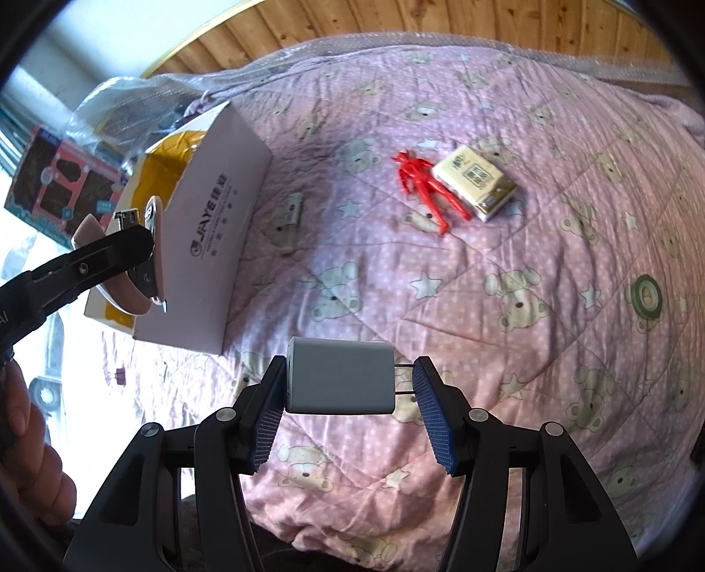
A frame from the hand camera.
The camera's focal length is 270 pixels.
A gripper closing on the grey charger plug needs an opening of about 2.9 cm.
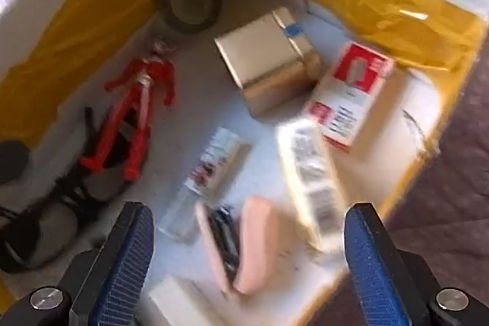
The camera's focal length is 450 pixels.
A gripper closing on the box near (271, 60) needs an opening of about 5.2 cm.
